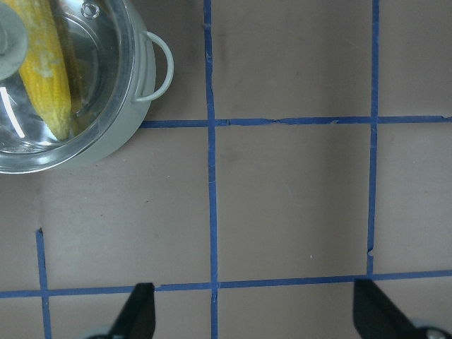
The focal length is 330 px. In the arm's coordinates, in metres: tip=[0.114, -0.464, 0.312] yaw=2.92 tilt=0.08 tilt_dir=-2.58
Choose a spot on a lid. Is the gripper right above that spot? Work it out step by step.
Lid: at (66, 66)
Where the gripper would land: (225, 201)
Error right in the picture ≈ -0.186 m
Error up in the picture ≈ 0.174 m
Picture right, in the arm's axes = (cos(yaw), sin(yaw)) = (cos(2.92), sin(2.92)) = (-0.976, 0.220)
Picture up, in the arm's axes = (-sin(yaw), cos(yaw)) = (-0.220, -0.976)
Move = error right × picture right + error up × picture up = -0.186 × (-0.976, 0.220) + 0.174 × (-0.220, -0.976) = (0.143, -0.211) m
Goal = tip + move = (0.114, -0.464) + (0.143, -0.211) = (0.257, -0.675) m
Distance to move = √(0.143² + (-0.211)²) = 0.255 m
Lined up (within 0.02 m)? 0.255 ≥ 0.02, so no
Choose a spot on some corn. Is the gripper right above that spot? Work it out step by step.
Corn: at (43, 70)
Where the gripper would land: (225, 201)
Error right in the picture ≈ -0.198 m
Error up in the picture ≈ 0.163 m
Picture right, in the arm's axes = (cos(yaw), sin(yaw)) = (cos(2.92), sin(2.92)) = (-0.976, 0.220)
Picture up, in the arm's axes = (-sin(yaw), cos(yaw)) = (-0.220, -0.976)
Move = error right × picture right + error up × picture up = -0.198 × (-0.976, 0.220) + 0.163 × (-0.220, -0.976) = (0.157, -0.203) m
Goal = tip + move = (0.114, -0.464) + (0.157, -0.203) = (0.271, -0.667) m
Distance to move = √(0.157² + (-0.203)²) = 0.257 m
Lined up (within 0.02 m)? 0.257 ≥ 0.02, so no
